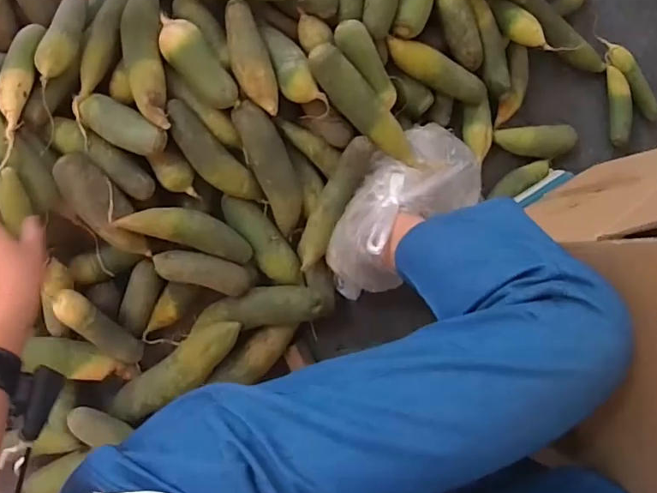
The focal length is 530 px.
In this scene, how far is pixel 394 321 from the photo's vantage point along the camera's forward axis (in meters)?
0.783

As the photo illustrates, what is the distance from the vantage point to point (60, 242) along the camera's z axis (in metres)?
0.691

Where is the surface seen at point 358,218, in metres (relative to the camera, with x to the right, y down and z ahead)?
(0.039, -0.036, 0.691)

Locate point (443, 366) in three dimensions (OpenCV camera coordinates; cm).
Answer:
(8.5, 8.5, 36.8)

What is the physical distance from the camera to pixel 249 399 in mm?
391

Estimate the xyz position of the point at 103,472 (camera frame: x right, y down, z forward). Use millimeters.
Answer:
(-170, 184, 366)

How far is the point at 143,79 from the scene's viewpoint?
629 mm

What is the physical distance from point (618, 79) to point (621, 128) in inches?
3.86

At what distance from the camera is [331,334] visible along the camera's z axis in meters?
0.808

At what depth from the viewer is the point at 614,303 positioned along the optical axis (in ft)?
1.208

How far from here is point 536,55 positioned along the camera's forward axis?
0.852m

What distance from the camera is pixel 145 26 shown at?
63.7 centimetres

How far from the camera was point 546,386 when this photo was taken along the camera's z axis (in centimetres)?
34.3

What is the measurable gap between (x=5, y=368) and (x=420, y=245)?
1.376 feet
